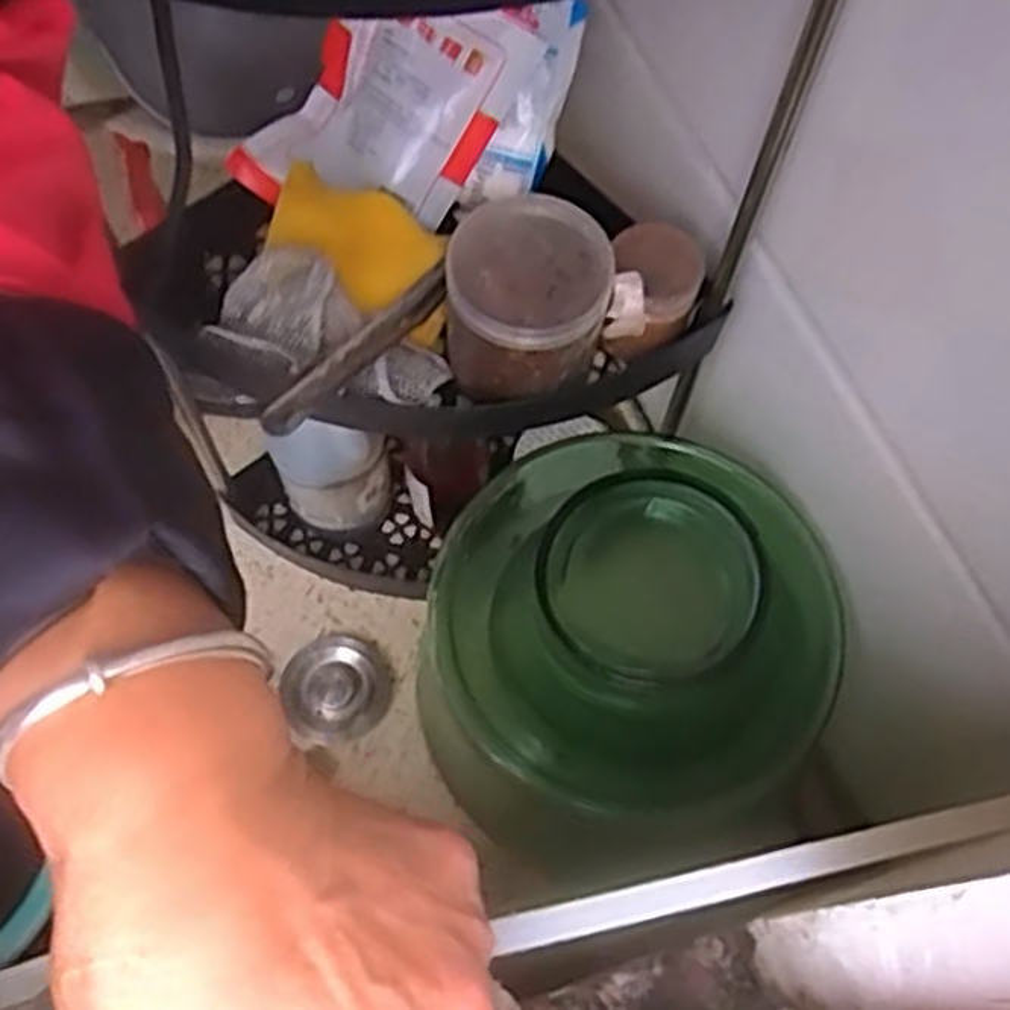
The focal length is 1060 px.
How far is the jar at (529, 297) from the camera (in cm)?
55.2
